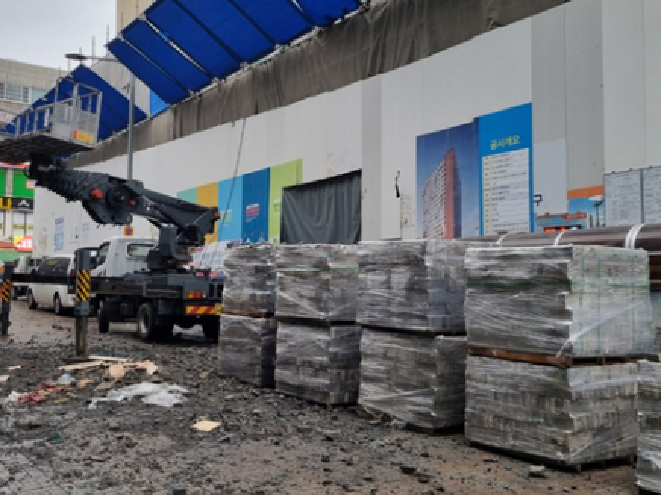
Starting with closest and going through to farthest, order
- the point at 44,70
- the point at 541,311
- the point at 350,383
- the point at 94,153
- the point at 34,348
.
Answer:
the point at 541,311 → the point at 350,383 → the point at 34,348 → the point at 94,153 → the point at 44,70

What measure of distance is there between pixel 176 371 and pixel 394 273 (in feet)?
14.4

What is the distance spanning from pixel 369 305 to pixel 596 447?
8.62ft

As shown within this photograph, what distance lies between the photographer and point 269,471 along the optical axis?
5.02 metres

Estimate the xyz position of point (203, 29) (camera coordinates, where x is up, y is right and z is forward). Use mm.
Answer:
(6258, -3631, 19291)

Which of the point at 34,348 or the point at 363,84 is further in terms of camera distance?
the point at 363,84

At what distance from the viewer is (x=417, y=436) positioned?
20.2ft

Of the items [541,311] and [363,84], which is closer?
[541,311]

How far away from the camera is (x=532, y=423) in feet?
17.3

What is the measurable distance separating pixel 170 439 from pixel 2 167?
6168 centimetres

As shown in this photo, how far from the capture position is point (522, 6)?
11892 millimetres

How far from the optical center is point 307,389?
25.0 ft

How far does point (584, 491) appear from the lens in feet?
15.3

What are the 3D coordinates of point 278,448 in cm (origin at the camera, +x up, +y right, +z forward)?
(-169, -44, 566)

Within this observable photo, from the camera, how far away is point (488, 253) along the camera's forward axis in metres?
5.84

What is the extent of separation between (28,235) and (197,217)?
51.4 m

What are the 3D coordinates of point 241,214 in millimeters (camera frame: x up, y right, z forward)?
(983, -2616, 19869)

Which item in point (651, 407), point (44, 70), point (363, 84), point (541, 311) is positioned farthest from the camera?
point (44, 70)

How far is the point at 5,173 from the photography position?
59995 mm

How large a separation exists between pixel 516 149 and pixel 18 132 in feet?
41.0

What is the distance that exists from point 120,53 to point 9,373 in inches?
618

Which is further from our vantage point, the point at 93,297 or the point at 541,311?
the point at 93,297

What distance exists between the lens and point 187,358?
11303mm
